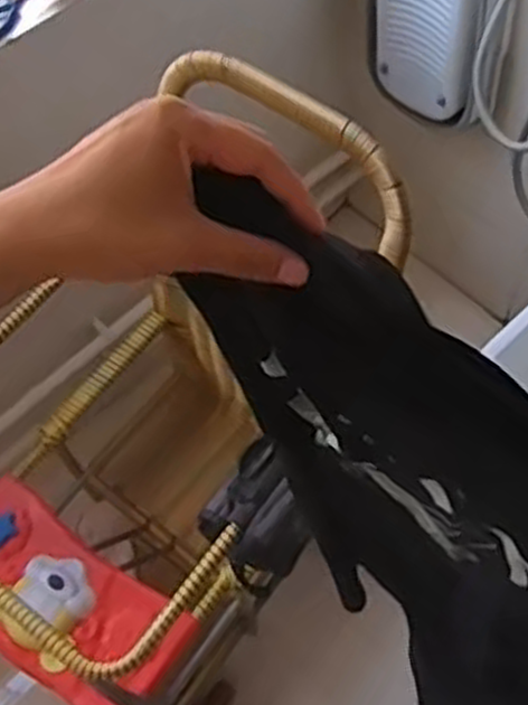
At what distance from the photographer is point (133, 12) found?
1.016 m

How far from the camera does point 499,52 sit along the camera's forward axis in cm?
115.5

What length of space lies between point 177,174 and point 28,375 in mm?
1118

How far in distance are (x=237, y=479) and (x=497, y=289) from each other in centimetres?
85.7

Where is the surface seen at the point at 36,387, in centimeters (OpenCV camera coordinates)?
(-34.7, 4.7, 136.8)

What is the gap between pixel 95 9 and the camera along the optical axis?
39.02 inches

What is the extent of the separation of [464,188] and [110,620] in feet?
3.150

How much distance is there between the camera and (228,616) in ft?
3.895

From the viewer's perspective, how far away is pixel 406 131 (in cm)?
153.0

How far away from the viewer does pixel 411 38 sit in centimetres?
121.1

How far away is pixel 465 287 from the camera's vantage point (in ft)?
5.192

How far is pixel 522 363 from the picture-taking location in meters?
1.212

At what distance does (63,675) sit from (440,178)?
102.3 cm

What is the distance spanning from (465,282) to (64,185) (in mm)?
1338

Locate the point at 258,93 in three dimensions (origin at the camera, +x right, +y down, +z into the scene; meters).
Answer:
(-0.004, -0.258, 0.821)

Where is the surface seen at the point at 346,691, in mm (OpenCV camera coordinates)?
(134, 522, 1389)

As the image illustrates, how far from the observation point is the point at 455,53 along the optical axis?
3.783ft

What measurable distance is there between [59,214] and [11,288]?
37 millimetres
